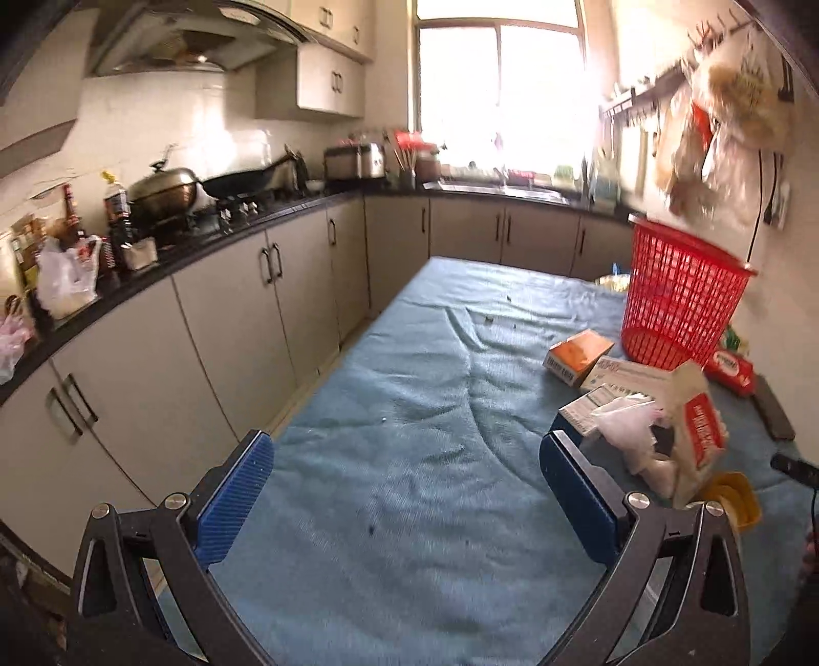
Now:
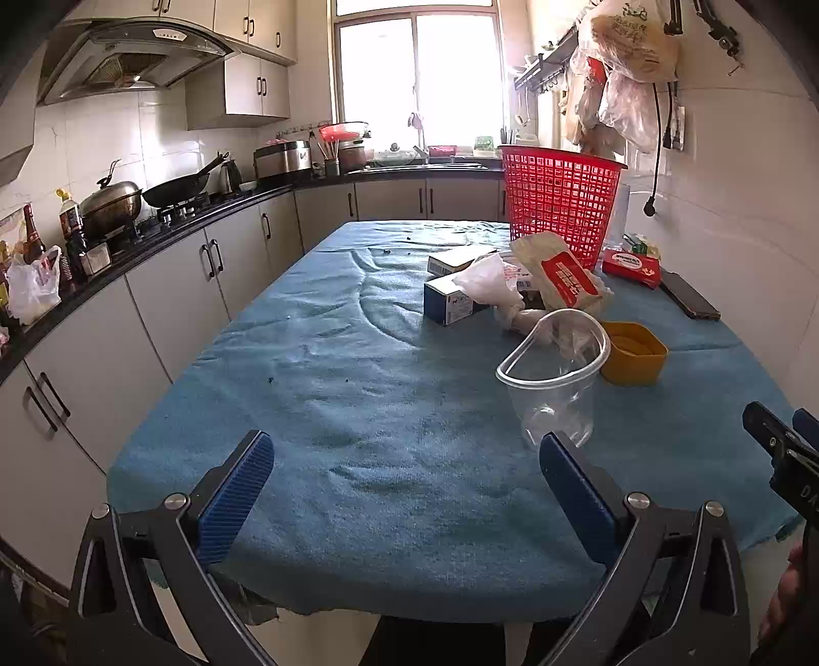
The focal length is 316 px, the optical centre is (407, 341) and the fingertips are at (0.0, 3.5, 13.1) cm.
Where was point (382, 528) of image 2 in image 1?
out of view
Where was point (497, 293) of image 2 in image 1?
[635, 440]
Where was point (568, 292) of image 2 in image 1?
[700, 445]
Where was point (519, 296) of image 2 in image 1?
[652, 440]
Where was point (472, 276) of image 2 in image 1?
[616, 421]
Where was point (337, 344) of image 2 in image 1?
[451, 479]
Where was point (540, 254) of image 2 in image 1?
[683, 397]
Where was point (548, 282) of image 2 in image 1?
[686, 432]
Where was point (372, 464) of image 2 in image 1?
[498, 656]
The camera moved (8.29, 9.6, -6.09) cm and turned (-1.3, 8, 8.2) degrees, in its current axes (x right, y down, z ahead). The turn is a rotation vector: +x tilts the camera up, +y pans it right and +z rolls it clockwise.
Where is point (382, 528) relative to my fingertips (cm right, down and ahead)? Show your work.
Match in image 1: out of view, so can't triangulate
Estimated depth ≈ 14.3 cm
Right of the camera ≈ -1.3 cm
Down from the camera ≈ 9.7 cm
Offset = (right, down, depth) - fingertips = (-1.3, 9.7, 14.3) - (0.0, 3.5, 13.1) = (-1.3, 6.2, 1.2) cm
Would the fingertips close on that exact spot? no
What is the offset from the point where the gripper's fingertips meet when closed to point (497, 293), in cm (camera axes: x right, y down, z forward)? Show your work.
Match in image 1: (635, 440)
Lens distortion: too large to triangulate
Estimated depth ≈ 28.5 cm
Right of the camera ≈ 8.5 cm
Down from the camera ≈ -4.5 cm
Offset = (right, down, depth) - fingertips = (8.5, -4.5, 28.5) - (0.0, 3.5, 13.1) = (8.5, -8.0, 15.4) cm
Would the fingertips close on that exact spot? no
